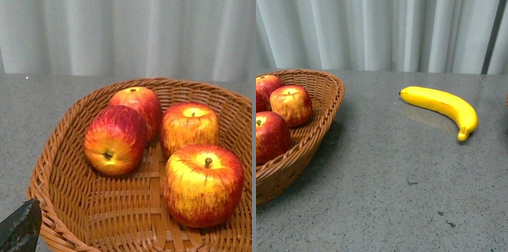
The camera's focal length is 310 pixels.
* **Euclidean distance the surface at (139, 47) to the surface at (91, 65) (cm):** 11
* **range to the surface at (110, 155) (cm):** 32
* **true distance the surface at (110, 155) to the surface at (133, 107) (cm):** 7
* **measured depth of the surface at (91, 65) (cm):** 68
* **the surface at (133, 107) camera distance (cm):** 36
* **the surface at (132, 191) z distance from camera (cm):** 32
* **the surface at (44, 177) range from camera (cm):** 25
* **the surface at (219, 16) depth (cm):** 61
